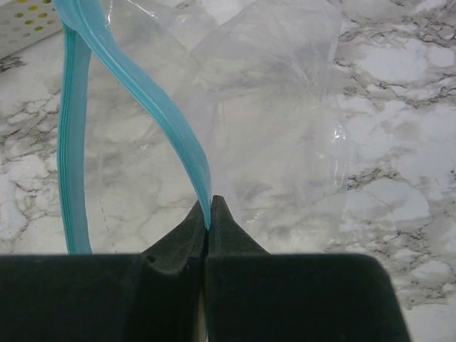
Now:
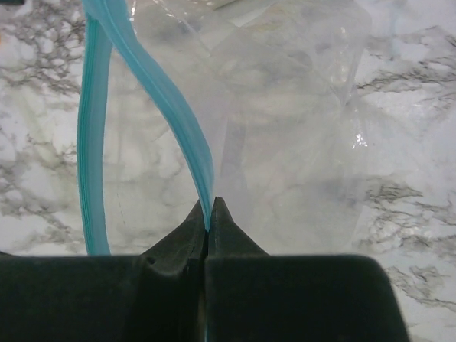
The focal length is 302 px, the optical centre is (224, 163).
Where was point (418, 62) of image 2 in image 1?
[239, 72]
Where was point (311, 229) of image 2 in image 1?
hidden
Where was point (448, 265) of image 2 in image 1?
[309, 244]
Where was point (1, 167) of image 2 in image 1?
out of view
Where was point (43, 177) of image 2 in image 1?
out of view
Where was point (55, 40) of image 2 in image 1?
out of view
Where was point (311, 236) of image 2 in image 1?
hidden
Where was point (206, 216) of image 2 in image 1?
on the gripper
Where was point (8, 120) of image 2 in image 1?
out of view
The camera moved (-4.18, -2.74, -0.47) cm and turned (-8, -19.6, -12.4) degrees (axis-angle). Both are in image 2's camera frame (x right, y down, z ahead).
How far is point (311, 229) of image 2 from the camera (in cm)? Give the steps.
Match in image 1: hidden, so can't triangulate
Estimated depth ≈ 34.9 cm
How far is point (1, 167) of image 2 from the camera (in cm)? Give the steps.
Match in image 1: out of view, so can't triangulate
Estimated depth ≈ 51.9 cm
